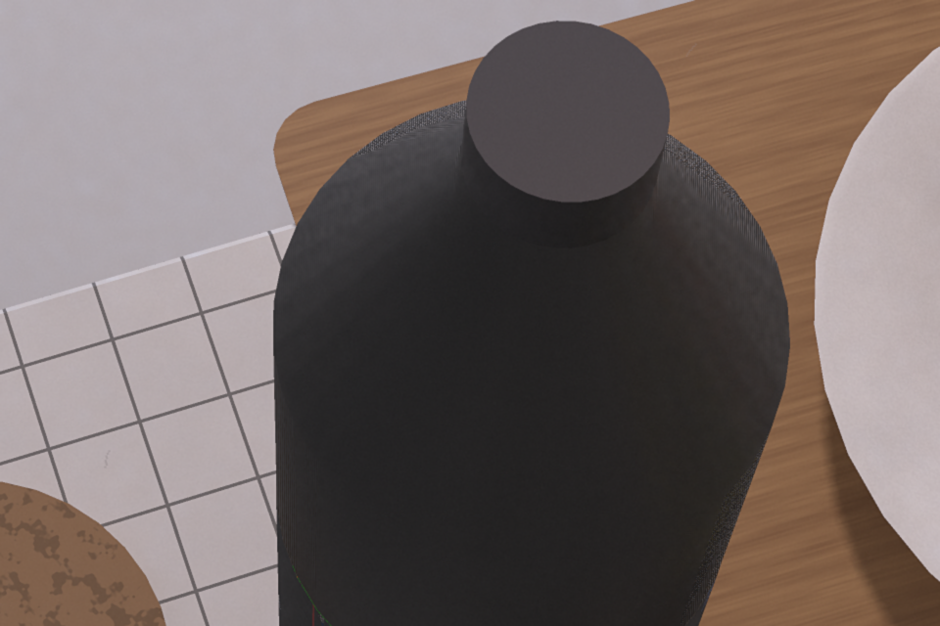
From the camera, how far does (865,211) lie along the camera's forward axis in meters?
0.783

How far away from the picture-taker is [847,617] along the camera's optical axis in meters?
0.757

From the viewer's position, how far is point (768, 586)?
0.759 meters

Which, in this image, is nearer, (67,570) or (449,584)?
(449,584)

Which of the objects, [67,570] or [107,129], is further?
[107,129]

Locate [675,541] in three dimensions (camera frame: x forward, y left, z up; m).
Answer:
(0.521, -0.034, -0.038)

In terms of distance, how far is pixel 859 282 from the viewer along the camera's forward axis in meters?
0.776

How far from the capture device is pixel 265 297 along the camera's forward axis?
784 mm

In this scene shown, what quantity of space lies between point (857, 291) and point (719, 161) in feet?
0.183

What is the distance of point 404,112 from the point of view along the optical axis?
0.806 metres

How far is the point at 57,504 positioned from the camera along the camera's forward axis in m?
0.755

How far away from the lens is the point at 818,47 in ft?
2.691

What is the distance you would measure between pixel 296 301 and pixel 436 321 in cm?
4.1

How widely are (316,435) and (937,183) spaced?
315 millimetres

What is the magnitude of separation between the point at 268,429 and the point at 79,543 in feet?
0.180

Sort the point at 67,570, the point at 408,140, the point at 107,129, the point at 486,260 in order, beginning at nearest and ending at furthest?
the point at 486,260, the point at 408,140, the point at 67,570, the point at 107,129

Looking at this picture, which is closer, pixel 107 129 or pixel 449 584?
pixel 449 584

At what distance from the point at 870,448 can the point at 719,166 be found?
9.2 cm

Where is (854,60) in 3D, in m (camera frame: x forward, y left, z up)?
(0.819, -0.101, 0.066)

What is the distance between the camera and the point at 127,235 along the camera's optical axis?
4.936ft

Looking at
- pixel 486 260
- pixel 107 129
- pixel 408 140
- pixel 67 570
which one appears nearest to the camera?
pixel 486 260

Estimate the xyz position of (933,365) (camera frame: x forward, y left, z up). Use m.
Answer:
(0.775, -0.115, -0.013)

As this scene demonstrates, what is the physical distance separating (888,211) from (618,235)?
32.7 centimetres
